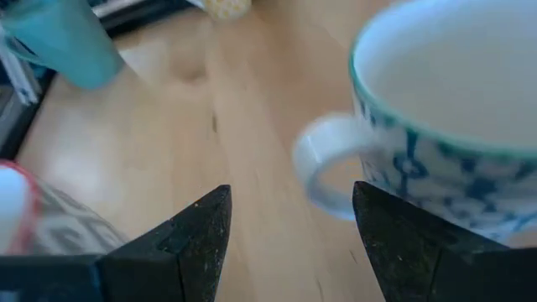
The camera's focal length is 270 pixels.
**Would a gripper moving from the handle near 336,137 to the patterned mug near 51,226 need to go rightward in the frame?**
no

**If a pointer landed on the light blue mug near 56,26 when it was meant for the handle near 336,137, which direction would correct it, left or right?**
right

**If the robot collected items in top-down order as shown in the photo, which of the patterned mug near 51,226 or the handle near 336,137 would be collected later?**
the patterned mug

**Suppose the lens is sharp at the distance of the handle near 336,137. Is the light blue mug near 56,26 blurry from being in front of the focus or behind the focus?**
behind the focus

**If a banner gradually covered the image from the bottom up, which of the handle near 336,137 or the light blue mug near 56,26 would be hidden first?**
the handle

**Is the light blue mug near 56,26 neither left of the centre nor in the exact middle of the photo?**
no

